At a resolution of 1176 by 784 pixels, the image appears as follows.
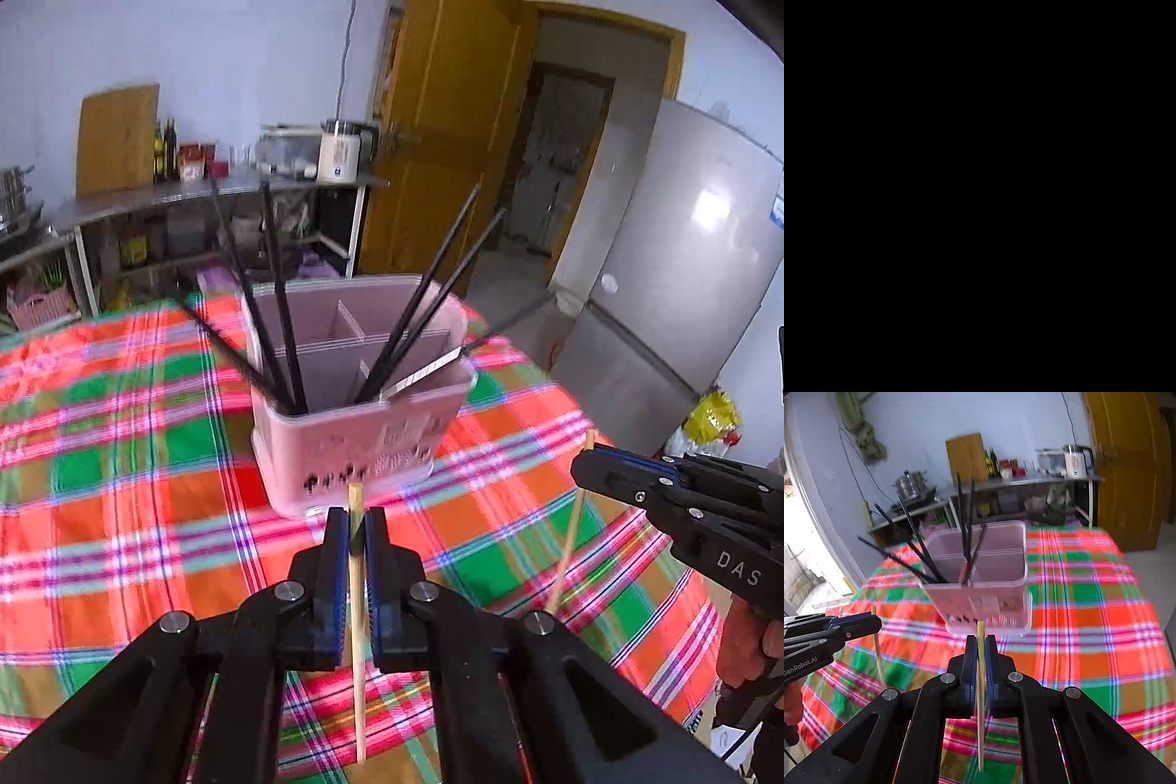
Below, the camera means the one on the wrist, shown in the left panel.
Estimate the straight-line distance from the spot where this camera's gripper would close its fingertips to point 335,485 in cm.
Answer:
15.1

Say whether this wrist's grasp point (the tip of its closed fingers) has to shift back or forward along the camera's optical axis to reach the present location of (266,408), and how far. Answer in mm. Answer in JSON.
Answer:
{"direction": "forward", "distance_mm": 84}

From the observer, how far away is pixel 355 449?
248mm

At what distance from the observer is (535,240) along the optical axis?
3595mm

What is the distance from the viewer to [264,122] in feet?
3.96

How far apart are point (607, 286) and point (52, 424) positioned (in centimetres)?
131.3

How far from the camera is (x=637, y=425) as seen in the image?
0.99m

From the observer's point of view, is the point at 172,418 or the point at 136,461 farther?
the point at 172,418

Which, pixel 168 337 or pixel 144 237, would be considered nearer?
pixel 168 337

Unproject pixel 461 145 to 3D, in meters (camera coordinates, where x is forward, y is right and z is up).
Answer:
(1.469, 0.353, 1.179)

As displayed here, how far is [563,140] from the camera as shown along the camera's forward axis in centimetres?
278.7

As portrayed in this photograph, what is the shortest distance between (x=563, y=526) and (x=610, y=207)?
2866 millimetres

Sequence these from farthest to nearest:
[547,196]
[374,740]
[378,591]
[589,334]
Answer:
[547,196] → [589,334] → [374,740] → [378,591]

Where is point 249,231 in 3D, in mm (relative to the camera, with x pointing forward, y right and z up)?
(1375, -581, 689)

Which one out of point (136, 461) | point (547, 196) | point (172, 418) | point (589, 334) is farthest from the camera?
point (547, 196)

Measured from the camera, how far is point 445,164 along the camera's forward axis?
149.2cm

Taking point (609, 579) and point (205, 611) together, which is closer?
point (205, 611)

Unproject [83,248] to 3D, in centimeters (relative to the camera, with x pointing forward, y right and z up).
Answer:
(76.4, -90.3, 46.4)

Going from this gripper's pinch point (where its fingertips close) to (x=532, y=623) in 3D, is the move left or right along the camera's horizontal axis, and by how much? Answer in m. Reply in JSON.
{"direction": "right", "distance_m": 0.043}

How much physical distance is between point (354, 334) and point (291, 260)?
125.5cm

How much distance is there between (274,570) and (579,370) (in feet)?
3.89

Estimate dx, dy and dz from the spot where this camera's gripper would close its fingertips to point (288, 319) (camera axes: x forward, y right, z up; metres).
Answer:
(0.053, -0.040, 0.082)

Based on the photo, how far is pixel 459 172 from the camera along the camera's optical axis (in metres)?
1.57

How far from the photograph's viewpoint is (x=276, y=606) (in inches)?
2.70

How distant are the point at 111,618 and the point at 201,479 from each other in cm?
13.8

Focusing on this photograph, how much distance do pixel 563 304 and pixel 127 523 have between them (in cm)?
292.9

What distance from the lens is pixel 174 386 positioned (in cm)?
32.3
